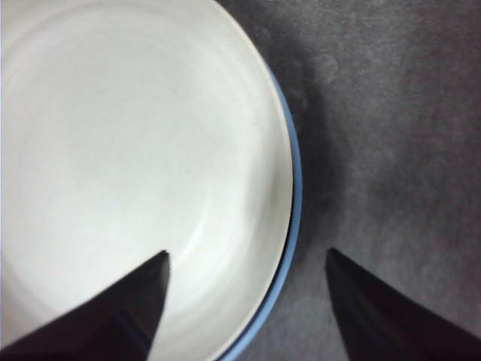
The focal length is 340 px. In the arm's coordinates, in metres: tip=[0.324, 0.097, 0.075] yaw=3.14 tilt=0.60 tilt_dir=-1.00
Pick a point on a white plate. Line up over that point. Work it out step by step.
White plate: at (146, 144)
Spot straight below the gripper: (271, 253)
Gap right in the picture ~ -0.074 m
Gap up in the picture ~ 0.056 m
Picture right, in the arm's axes = (cos(yaw), sin(yaw)) = (cos(3.14), sin(3.14)) = (-1.000, 0.002)
Picture up, in the arm's axes = (-sin(yaw), cos(yaw)) = (-0.002, -1.000)
Move = gap right * picture right + gap up * picture up = -0.074 * (-1.000, 0.002) + 0.056 * (-0.002, -1.000) = (0.074, -0.056) m
New position = tip + move = (0.324, 0.097) + (0.074, -0.056) = (0.398, 0.041) m
Distance to move = sqrt(0.074**2 + (-0.056)**2) = 0.093 m
Already lined up (within 0.02 m)? 0.093 >= 0.02, so no
